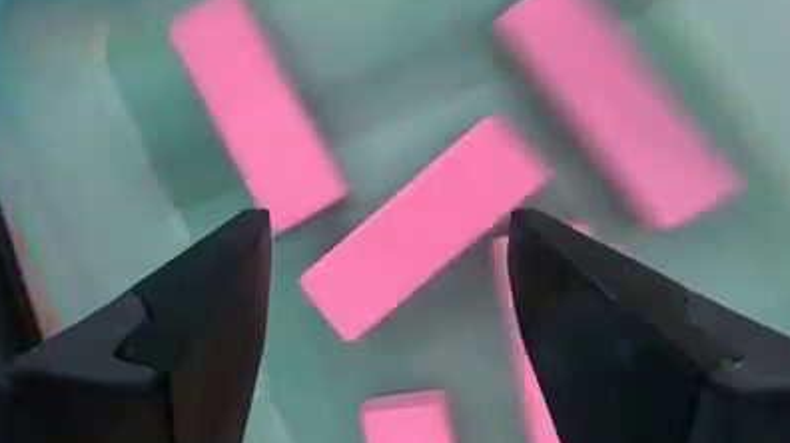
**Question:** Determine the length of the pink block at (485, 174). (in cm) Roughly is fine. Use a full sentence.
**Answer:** The actual length of the pink block at (485, 174) is close to 8 centimetres.

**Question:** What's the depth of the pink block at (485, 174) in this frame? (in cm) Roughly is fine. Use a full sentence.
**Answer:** The depth of the pink block at (485, 174) is 19 centimetres.

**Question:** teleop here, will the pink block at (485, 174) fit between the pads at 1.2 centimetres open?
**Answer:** No.

